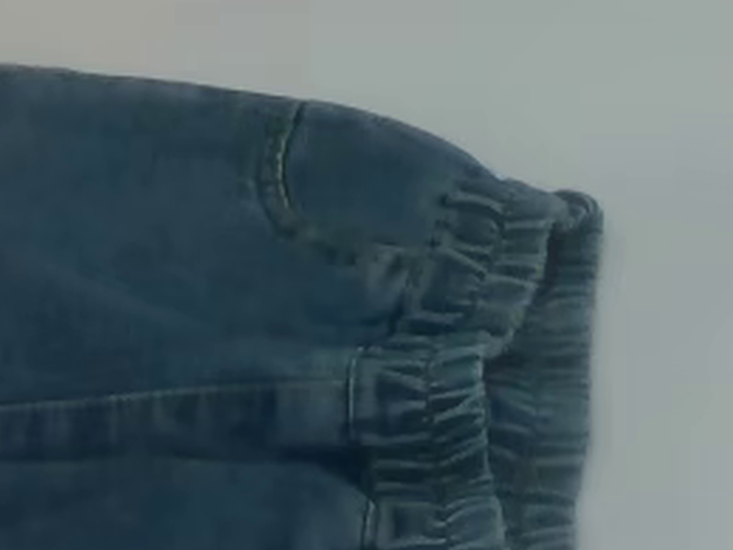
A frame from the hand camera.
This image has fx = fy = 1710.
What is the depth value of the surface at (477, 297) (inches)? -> About 22 inches.
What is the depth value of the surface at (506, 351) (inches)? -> About 21 inches.
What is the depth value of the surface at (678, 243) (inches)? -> About 22 inches.
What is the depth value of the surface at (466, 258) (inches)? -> About 22 inches.
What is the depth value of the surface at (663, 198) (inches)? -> About 22 inches.
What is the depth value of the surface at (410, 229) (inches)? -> About 22 inches.
